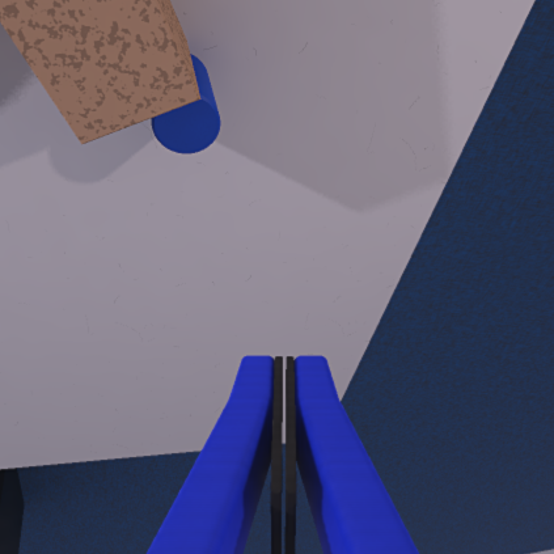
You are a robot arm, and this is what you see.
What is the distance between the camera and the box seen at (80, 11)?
0.192 meters
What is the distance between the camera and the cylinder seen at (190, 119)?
0.246 meters
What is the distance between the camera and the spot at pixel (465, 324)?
2.150 meters
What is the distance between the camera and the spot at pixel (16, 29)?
0.192 meters
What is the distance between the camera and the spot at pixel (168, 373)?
0.446 meters
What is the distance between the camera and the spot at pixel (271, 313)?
0.421 meters
